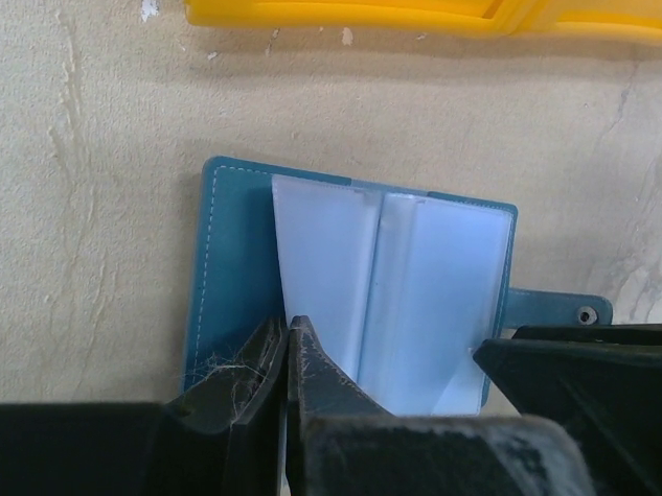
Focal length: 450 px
**Is the spot at pixel (260,234) farther from the camera than the spot at pixel (85,300), or is it the other way around?**
It's the spot at pixel (260,234).

**Let me know how far beyond the spot at pixel (170,56) the spot at pixel (538,370) sits along the viewing direction. (Unit: inches)**
It's 1.6 inches deeper.

**What distance is the spot at pixel (352,364) from the camera at (inches)?**
The camera is 7.1 inches from the spot at pixel (352,364).

**Seen from the camera, which is farther off, the spot at pixel (386,120) or the spot at pixel (155,167)?**
The spot at pixel (386,120) lies farther out.

